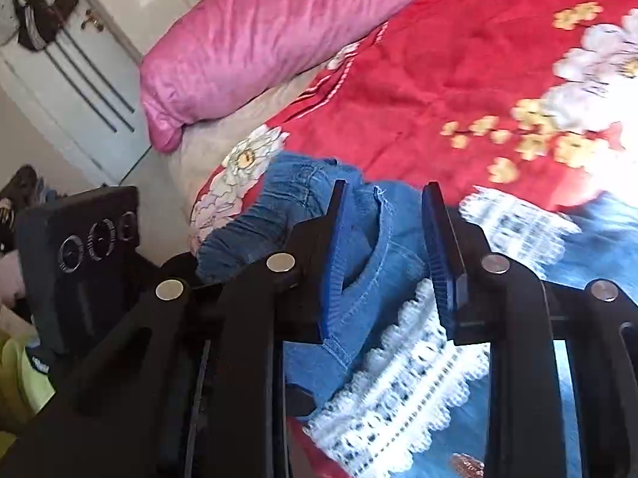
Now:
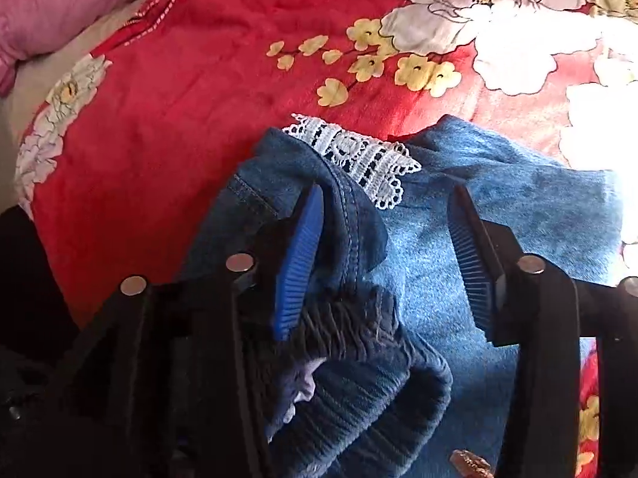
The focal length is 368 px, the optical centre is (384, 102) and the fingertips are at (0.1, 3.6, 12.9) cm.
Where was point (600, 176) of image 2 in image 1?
out of view
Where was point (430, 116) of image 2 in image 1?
[588, 191]
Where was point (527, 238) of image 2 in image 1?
out of view
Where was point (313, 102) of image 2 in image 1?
[488, 179]
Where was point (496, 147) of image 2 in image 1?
out of view
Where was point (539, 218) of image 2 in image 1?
out of view
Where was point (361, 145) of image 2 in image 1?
[531, 212]
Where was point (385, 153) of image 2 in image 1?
[550, 218]
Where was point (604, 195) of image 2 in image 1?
out of view
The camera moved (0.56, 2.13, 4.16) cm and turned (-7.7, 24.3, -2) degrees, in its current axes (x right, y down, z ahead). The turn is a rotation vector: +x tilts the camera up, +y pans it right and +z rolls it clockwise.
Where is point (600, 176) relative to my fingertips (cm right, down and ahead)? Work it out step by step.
In image 1: out of view, so can't triangulate
Depth by eye ≈ 14.9 cm
Right of the camera ≈ 10.2 cm
Down from the camera ≈ 3.5 cm
From the fingertips = (right, down, depth) - fingertips = (10.2, 3.5, 14.9) - (0.1, 3.6, 12.9) = (10.1, -0.1, 2.0) cm
Would the fingertips close on that exact spot? no
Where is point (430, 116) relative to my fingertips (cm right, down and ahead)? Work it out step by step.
In image 1: (588, 191)
Lens distortion: too large to triangulate
Depth by eye ≈ 21.7 cm
Right of the camera = (x - centre x) × depth / focal length = (430 - 384) × 21.7 / 368 = 2.7 cm
Down from the camera = (y - centre y) × depth / focal length = (116 - 102) × 21.7 / 368 = 0.8 cm
From the fingertips = (right, down, depth) - fingertips = (2.7, 0.8, 21.7) - (0.1, 3.6, 12.9) = (2.6, -2.8, 8.8) cm
Would the fingertips close on that exact spot? no
